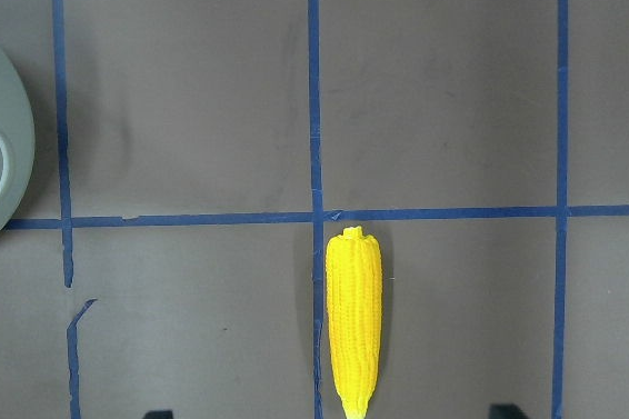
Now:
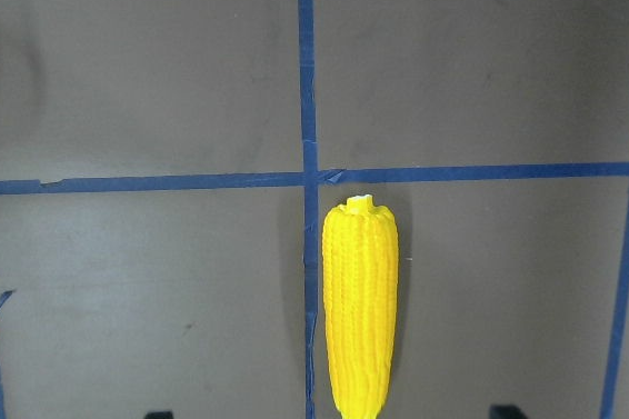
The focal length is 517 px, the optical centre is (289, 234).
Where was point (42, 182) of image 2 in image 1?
[124, 218]
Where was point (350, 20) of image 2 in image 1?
[345, 107]
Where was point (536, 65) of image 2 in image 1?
[478, 136]
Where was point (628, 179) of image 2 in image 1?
[554, 219]
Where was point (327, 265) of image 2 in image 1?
[329, 278]
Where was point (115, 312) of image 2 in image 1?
[169, 317]
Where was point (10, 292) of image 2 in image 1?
[92, 301]
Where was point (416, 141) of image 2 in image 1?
[394, 190]
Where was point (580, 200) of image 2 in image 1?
[519, 234]
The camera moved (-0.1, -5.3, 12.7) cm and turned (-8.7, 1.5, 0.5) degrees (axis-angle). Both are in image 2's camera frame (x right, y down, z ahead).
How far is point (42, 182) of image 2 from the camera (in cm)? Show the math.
Match in image 1: (124, 218)
Lens distortion: small
Corrected for the turn = (124, 218) rotated by (8.7, -1.5, -0.5) degrees = (106, 139)
Disparity in x = 106 − 42 = 64 px
Pixels from centre = 106 − 289 = -183 px
Depth = (focal length × move right − pixels from centre × move ahead) / disparity = (517 × (-0.1) − (-183) × 12.7) / 64 = (-51.7 − (-2324.1)) / 64 = 2272.4 / 64 = 35.5 cm
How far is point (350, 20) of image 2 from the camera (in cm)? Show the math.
Match in image 1: (345, 107)
Lens distortion: small
Corrected for the turn = (345, 107) rotated by (8.7, -1.5, -0.5) degrees = (332, 20)
Disparity in x = 332 − 350 = -18 px
Pixels from centre = 332 − 289 = 43 px
Depth = (focal length × move right − pixels from centre × move ahead) / disparity = (517 × (-0.1) − 43 × 12.7) / (-18) = (-51.7 − 546.1) / (-18) = -597.8 / (-18) = 33.2 cm
